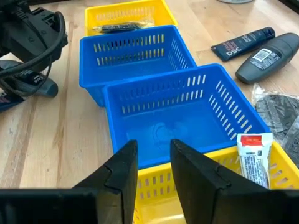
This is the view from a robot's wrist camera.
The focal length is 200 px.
Depth of the white tube at 254,158 from the viewer?

181 mm

What's the depth to the point at 123,133?

255 mm

please estimate depth for the point at 158,203

208 mm

20 mm: is the point at 100,207 farther than that from the camera? True or false?

true

Okay, how far behind the point at 226,101 does the point at 180,106 sit?

41 mm

